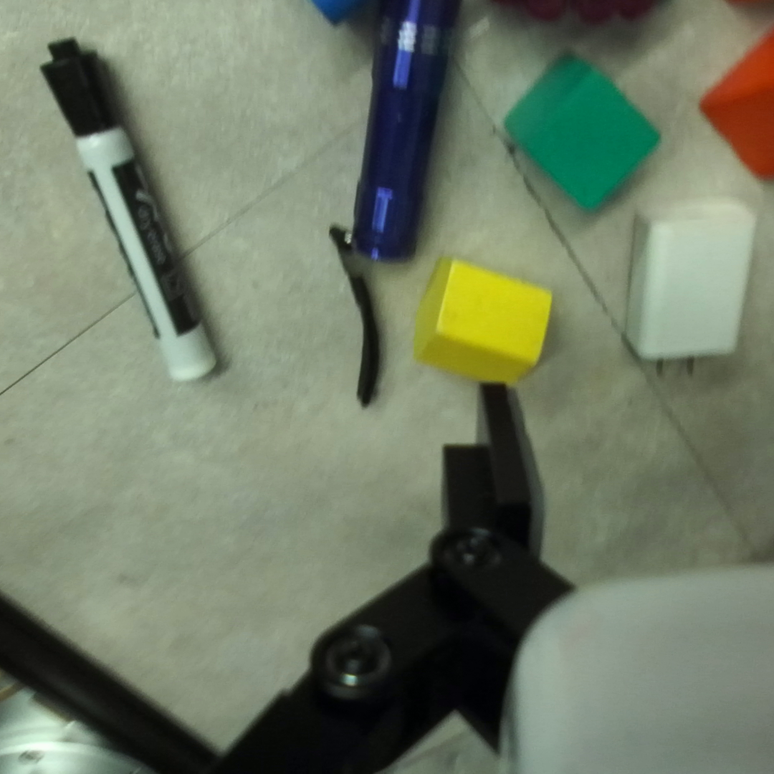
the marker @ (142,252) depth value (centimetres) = 26.9
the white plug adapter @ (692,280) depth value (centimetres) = 28.3
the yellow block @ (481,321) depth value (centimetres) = 27.2
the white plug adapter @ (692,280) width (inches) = 1.7
